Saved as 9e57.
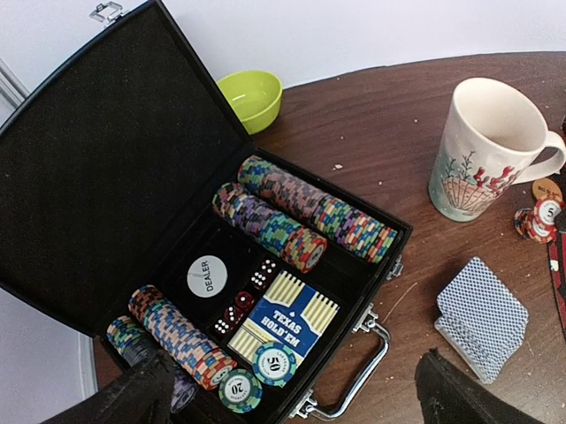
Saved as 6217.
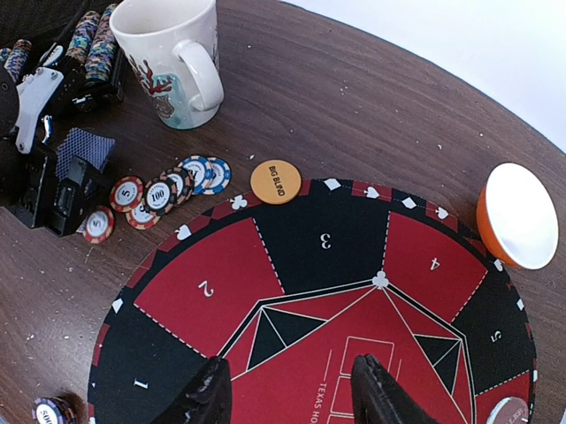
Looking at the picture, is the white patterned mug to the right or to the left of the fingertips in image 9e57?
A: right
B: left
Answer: A
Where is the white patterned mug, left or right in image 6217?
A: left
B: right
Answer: A
